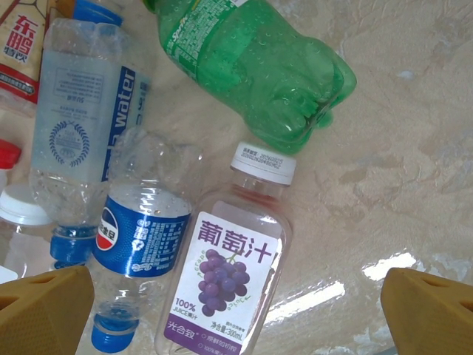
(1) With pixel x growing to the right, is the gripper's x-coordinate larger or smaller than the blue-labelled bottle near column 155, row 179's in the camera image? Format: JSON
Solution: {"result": "larger"}
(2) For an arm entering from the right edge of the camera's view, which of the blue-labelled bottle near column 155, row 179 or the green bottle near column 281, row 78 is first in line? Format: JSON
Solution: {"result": "the green bottle"}
